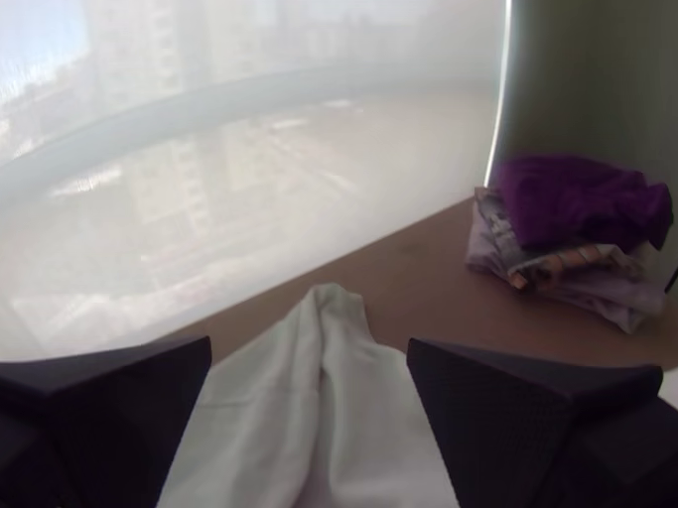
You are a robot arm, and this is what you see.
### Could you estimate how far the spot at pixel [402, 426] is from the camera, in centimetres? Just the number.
26.7

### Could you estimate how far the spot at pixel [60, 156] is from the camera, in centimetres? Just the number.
33.5

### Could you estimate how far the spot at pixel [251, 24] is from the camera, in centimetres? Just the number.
40.3

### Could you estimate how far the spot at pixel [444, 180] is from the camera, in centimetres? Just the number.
85.1

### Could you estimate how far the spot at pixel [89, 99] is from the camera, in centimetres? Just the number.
32.7

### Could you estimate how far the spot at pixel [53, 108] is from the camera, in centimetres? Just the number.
29.7

